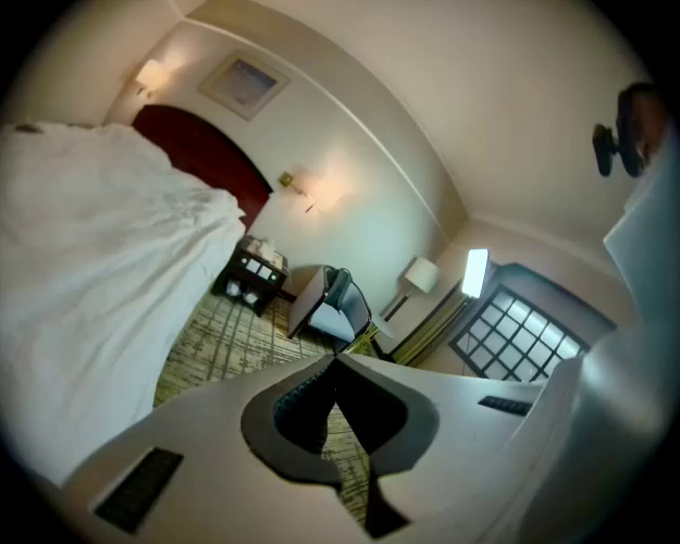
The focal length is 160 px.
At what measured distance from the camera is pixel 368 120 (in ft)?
4.741

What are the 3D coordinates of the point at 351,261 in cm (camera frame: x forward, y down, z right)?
(216.2, -13.7, 15.8)

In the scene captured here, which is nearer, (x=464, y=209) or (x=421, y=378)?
(x=421, y=378)

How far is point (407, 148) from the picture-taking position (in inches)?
67.31

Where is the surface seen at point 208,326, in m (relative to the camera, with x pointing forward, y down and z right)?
(1.002, 0.415, -0.982)

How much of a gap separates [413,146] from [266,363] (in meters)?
2.859

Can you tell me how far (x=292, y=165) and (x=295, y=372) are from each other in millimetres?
1848

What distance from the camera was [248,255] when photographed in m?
1.290

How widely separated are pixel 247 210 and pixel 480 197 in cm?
324.3

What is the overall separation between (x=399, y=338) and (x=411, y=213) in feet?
6.245

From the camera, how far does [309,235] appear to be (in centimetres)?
184.5

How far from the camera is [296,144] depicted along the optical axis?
1381 millimetres

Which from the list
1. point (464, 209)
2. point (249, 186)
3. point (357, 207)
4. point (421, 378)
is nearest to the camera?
point (421, 378)

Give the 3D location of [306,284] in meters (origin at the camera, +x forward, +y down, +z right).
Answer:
(2.104, 0.163, -0.437)

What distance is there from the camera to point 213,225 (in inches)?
34.66

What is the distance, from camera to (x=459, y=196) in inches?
89.26

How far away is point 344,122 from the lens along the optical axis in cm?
140.0

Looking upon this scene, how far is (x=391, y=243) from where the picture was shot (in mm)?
2228

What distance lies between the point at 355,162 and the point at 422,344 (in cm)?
254.7

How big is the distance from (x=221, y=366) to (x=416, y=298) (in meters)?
2.584

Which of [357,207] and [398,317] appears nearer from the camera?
[357,207]

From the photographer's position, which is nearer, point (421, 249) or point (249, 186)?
point (249, 186)

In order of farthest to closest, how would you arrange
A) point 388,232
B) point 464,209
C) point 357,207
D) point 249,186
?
point 464,209, point 388,232, point 357,207, point 249,186
